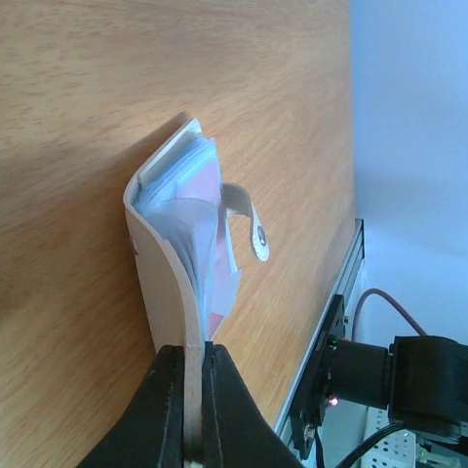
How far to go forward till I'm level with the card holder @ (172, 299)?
1.7 centimeters

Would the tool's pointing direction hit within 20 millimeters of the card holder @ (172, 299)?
Yep

